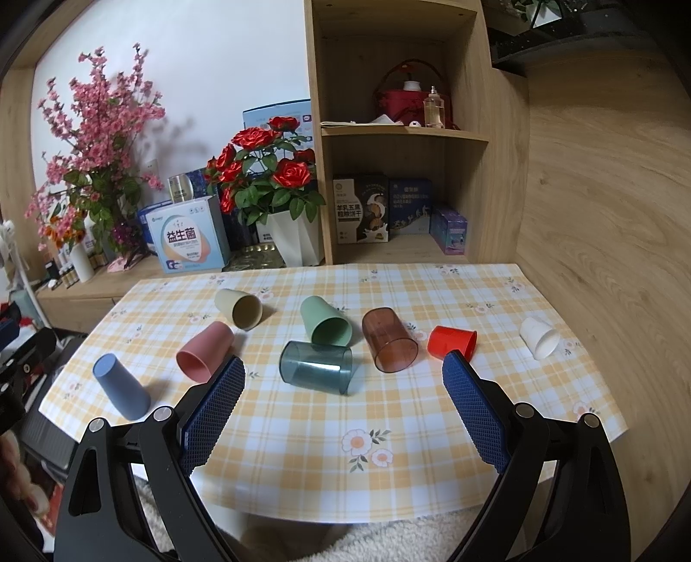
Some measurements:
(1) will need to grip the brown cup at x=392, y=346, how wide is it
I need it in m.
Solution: It measures about 0.061 m.
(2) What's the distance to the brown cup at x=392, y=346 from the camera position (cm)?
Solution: The brown cup at x=392, y=346 sits about 36.6 cm away.
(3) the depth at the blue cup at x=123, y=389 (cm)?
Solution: Looks like 28.6 cm.
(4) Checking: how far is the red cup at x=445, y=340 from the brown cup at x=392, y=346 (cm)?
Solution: Just about 8.7 cm.
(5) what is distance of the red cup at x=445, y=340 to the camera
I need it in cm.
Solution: Estimated at 38.0 cm.
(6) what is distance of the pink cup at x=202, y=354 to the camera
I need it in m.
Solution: Its depth is about 0.364 m.
